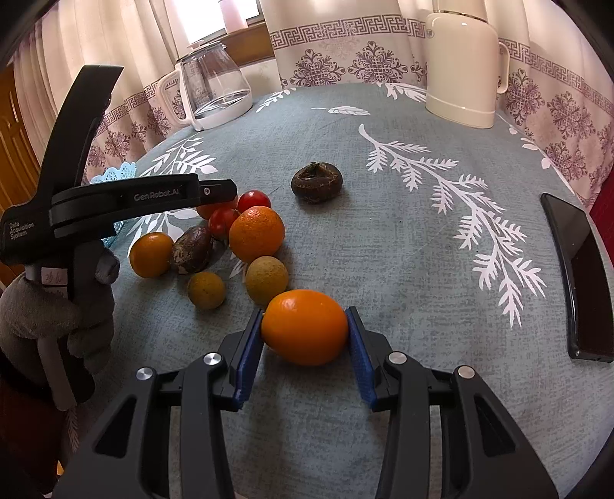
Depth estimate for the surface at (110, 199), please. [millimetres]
78 mm

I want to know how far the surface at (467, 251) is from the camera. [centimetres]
13.4 cm

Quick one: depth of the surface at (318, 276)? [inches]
5.8 in

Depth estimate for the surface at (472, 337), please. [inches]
3.9 in

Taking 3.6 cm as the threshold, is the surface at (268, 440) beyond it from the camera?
yep

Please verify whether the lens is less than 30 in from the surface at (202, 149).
yep

